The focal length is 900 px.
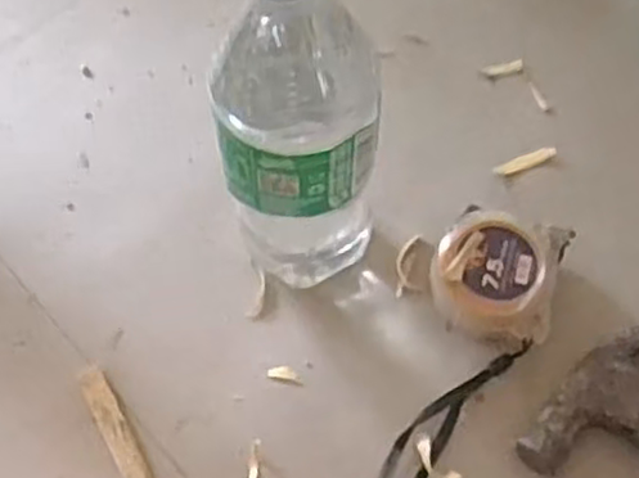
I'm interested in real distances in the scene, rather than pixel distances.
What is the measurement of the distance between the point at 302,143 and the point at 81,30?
318mm

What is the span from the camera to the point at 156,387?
54.4 centimetres

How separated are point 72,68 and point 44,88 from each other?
0.082 feet

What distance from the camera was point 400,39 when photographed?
0.645 m

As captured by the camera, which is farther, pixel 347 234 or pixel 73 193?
pixel 73 193

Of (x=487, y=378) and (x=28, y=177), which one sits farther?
(x=28, y=177)

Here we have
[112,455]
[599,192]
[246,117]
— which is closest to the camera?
[246,117]

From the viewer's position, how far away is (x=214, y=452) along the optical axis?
529mm

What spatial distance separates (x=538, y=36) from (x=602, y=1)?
53mm

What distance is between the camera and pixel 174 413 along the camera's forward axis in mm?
538

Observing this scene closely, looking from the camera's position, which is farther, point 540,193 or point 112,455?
point 540,193

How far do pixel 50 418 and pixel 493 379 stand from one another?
26.8 cm

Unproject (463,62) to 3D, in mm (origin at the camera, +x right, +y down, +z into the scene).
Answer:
(102, -125, 639)

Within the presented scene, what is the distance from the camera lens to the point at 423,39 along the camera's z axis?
64.5 centimetres

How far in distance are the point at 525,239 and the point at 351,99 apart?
0.175m

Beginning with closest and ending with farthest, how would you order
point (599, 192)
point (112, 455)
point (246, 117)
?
point (246, 117), point (112, 455), point (599, 192)

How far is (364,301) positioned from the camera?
1.870 ft

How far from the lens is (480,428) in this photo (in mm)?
533

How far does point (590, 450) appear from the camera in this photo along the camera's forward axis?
52.1cm

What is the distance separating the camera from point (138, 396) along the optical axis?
0.541m

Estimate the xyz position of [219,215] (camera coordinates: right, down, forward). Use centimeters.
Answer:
(-6.7, -1.6, 59.4)

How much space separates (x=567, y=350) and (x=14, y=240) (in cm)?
36.1

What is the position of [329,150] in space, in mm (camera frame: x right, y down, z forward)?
(5, -41, 418)
